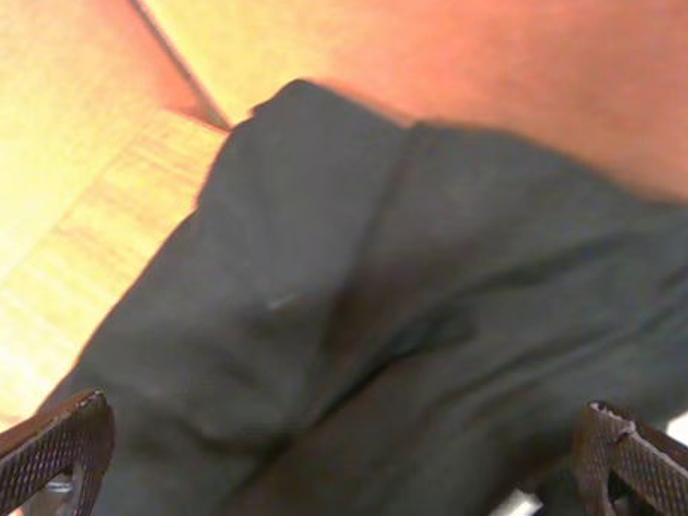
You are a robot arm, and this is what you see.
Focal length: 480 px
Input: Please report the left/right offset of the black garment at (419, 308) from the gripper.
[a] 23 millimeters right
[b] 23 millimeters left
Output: [a] 23 millimeters right
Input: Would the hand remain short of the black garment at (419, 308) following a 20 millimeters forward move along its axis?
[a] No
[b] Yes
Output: [b] Yes
